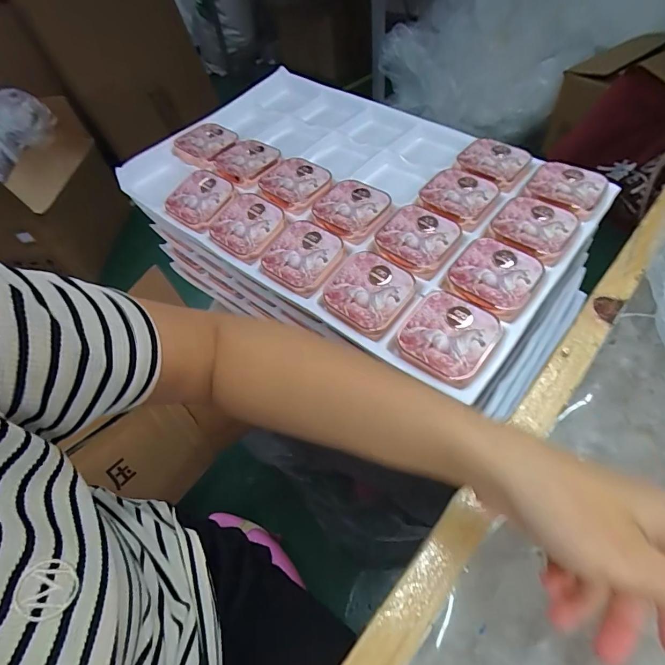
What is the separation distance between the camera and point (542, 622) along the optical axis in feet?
0.88

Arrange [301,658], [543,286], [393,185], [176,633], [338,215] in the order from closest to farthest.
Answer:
[176,633]
[301,658]
[543,286]
[338,215]
[393,185]

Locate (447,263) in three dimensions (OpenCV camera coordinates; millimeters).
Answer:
(116, -70, 414)

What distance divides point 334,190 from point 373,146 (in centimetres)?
11.4

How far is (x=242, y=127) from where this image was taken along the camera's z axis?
636 millimetres

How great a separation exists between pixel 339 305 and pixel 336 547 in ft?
2.18

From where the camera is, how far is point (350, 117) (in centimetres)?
60.8

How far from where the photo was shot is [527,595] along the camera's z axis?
27.7 centimetres

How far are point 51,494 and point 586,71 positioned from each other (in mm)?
1965

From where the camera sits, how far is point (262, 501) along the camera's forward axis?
0.99m

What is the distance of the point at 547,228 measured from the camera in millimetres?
426

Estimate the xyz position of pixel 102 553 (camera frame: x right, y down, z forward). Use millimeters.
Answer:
(-123, 119, 220)

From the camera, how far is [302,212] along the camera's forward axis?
49.2cm

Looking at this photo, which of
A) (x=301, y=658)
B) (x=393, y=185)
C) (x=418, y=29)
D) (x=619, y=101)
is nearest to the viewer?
(x=301, y=658)

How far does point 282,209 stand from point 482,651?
1.443 ft

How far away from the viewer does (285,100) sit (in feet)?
2.23

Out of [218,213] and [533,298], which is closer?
[533,298]

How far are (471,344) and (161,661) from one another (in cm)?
32.2

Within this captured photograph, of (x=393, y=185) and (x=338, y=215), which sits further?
(x=393, y=185)

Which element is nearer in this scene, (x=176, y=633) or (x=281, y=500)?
(x=176, y=633)

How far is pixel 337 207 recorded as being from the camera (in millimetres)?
470

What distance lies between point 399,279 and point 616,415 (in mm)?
220

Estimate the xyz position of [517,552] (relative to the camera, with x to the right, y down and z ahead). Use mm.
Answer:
(130, 154, 288)
